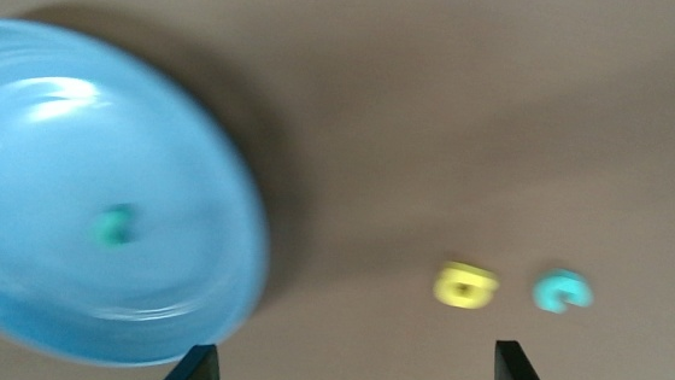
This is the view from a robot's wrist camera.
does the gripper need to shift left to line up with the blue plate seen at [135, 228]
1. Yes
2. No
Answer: 1.
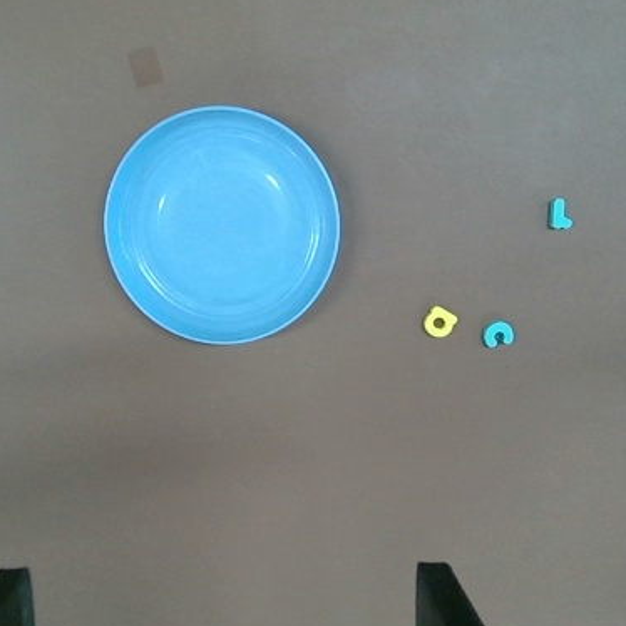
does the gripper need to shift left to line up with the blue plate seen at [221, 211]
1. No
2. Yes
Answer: 2.
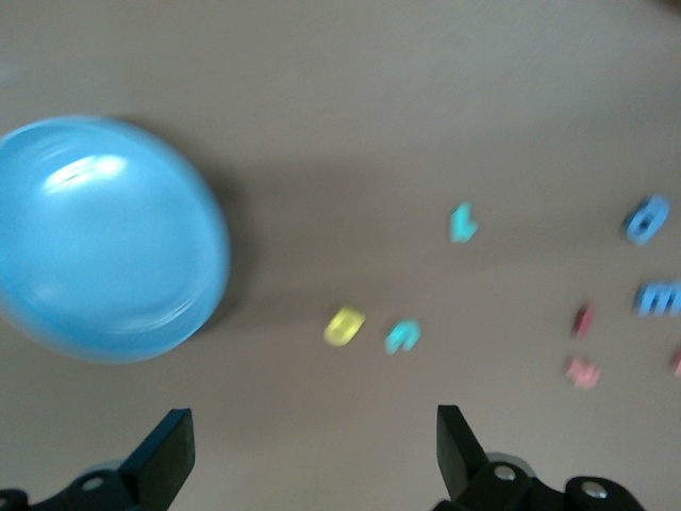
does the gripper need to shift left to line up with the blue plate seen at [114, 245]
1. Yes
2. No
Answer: 1.
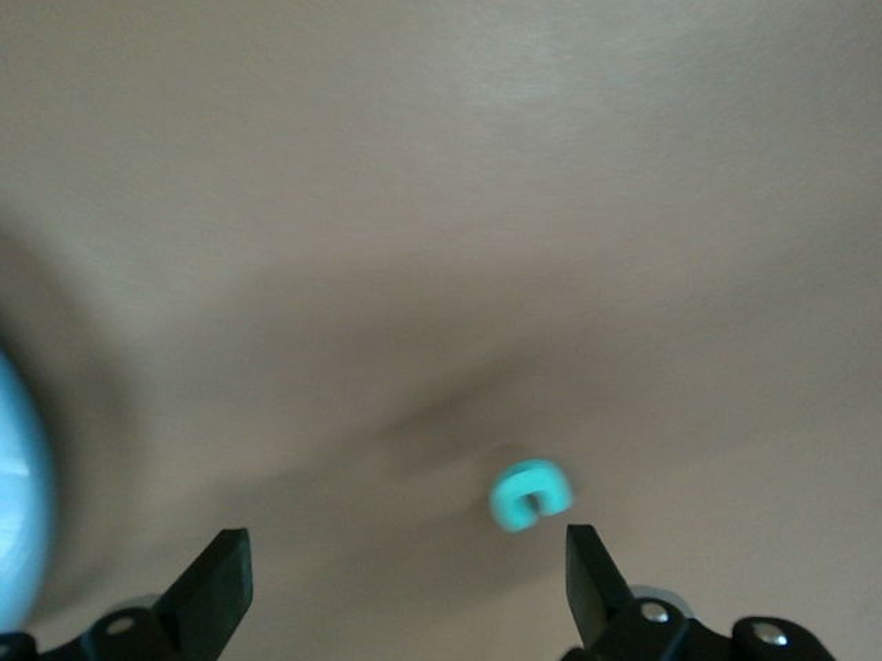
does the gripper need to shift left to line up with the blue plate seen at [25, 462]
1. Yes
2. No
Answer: 1.
